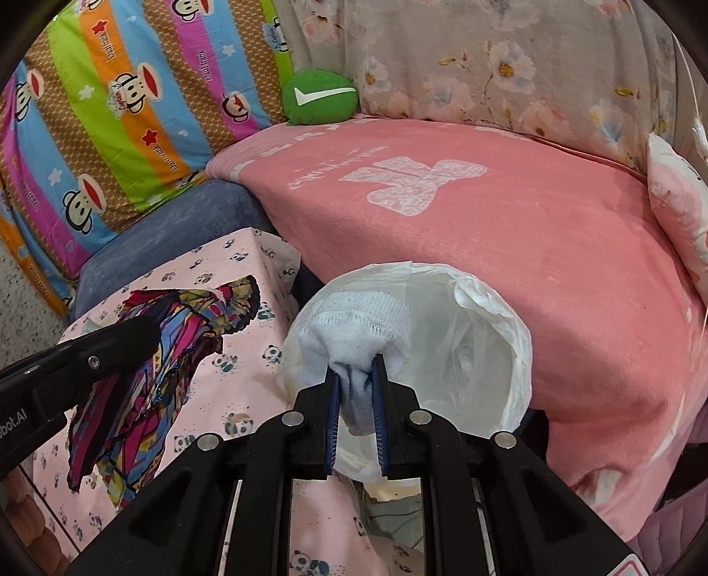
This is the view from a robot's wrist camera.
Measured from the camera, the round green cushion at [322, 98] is 102.3 cm away.
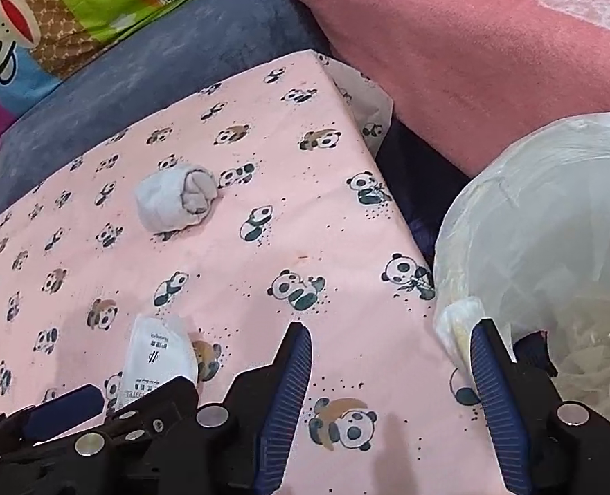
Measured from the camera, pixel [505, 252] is 27.9 cm away.
